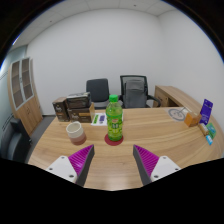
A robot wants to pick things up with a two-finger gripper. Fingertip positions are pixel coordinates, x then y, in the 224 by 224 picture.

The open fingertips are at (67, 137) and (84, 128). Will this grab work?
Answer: Yes

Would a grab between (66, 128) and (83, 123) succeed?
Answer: No

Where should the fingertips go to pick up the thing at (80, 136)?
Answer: [[67, 135], [84, 128]]

